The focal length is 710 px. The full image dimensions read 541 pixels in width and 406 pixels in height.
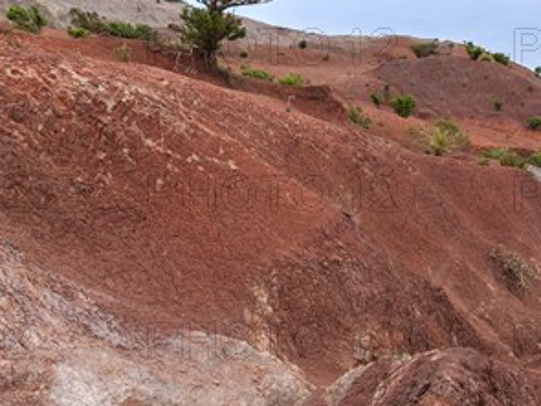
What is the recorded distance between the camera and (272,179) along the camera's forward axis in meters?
11.5

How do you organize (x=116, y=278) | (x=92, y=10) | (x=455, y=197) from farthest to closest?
(x=92, y=10) → (x=455, y=197) → (x=116, y=278)

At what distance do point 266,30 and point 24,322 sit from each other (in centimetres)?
4498

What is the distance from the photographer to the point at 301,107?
21.4 metres

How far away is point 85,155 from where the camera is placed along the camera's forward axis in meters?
9.87

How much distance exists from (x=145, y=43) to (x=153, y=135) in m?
12.4

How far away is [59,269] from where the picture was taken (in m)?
8.19

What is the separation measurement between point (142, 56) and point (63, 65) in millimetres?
10454

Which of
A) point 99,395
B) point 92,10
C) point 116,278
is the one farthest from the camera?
point 92,10

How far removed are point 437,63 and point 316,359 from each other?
36.6m

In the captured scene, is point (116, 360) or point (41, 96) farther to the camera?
point (41, 96)

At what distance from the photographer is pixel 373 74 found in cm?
4273

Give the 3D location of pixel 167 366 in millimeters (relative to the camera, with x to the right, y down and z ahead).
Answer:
(-1087, 1741, 7568)

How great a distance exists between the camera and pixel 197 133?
1141cm

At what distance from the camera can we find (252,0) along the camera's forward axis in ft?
84.7

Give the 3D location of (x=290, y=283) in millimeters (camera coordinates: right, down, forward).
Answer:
(296, 1163, 10153)

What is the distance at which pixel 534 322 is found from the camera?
14209 mm

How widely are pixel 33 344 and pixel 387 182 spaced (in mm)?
9474

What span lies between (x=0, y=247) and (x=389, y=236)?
782 centimetres

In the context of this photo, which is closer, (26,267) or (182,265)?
(26,267)

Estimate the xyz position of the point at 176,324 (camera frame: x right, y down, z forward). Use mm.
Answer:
(-1089, 1423, 8357)

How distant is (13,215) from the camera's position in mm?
8599

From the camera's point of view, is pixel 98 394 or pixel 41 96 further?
pixel 41 96
